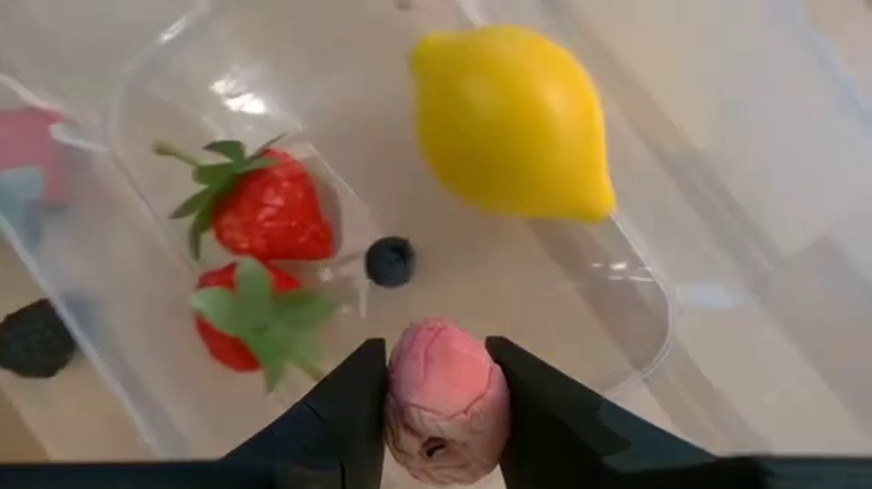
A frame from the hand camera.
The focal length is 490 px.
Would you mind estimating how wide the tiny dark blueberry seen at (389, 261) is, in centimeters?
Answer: 1.5 cm
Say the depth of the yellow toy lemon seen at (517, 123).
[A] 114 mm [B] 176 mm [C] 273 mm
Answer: A
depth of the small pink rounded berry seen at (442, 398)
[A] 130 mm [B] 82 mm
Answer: B
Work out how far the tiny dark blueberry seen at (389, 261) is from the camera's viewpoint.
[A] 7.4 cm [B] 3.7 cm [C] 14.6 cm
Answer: C
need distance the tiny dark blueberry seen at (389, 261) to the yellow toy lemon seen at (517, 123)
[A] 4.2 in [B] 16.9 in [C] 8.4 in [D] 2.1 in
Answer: D
